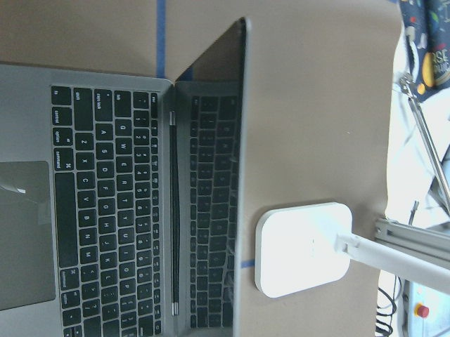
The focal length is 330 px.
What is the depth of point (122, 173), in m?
0.344
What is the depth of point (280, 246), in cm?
44.7
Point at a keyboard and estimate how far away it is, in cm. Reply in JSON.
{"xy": [105, 128], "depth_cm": 33.1}
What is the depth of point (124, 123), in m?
0.340
